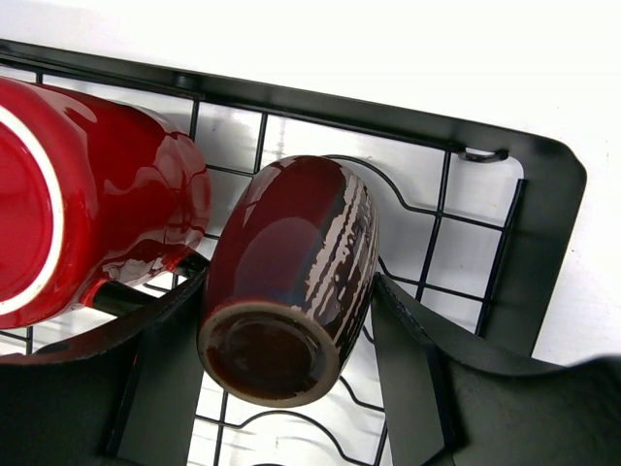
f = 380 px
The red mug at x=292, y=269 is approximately 5.2 centimeters in width.
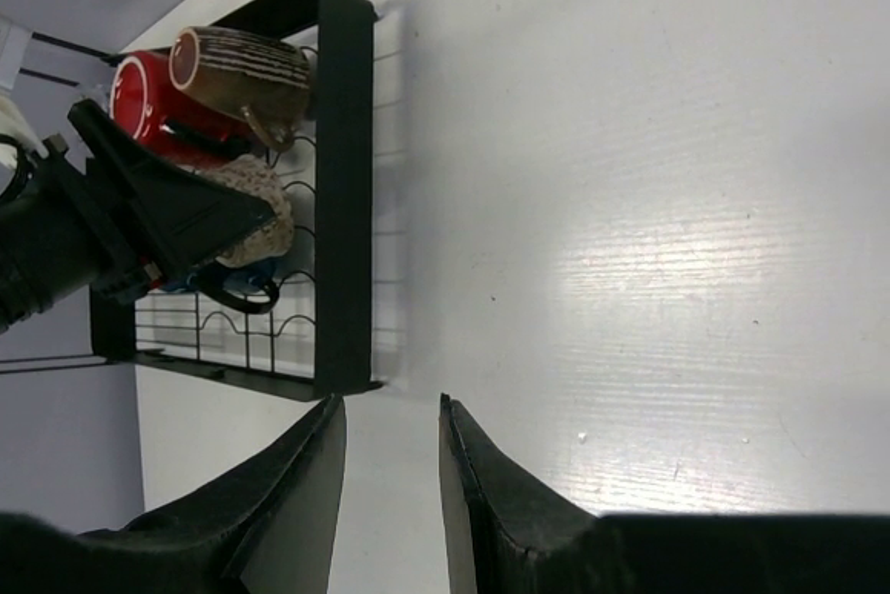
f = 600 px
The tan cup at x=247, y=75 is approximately 5.8 centimeters in width.
